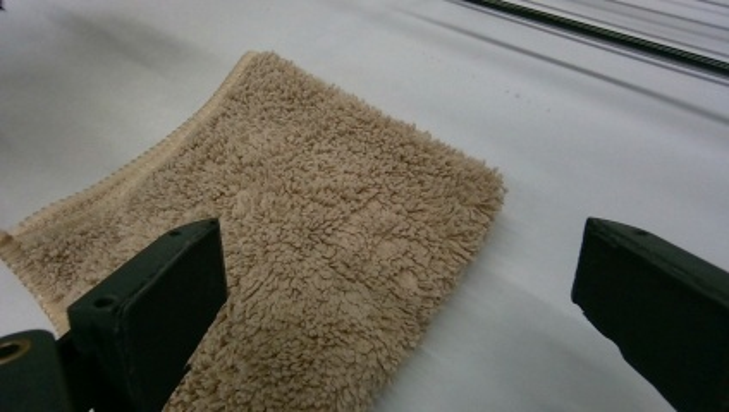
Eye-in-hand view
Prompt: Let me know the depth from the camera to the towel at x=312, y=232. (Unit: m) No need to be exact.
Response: 0.12 m

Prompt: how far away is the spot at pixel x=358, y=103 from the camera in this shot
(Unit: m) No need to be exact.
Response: 0.15 m

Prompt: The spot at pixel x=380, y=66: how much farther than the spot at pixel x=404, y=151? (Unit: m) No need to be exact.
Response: 0.05 m

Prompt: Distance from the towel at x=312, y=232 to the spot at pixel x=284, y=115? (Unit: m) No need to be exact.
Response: 0.05 m

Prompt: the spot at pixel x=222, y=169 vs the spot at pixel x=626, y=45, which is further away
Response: The spot at pixel x=626, y=45

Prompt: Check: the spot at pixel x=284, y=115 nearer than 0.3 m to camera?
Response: Yes

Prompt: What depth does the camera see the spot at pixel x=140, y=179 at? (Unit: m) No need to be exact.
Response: 0.15 m

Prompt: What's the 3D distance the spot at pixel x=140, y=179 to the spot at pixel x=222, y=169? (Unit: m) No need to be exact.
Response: 0.03 m

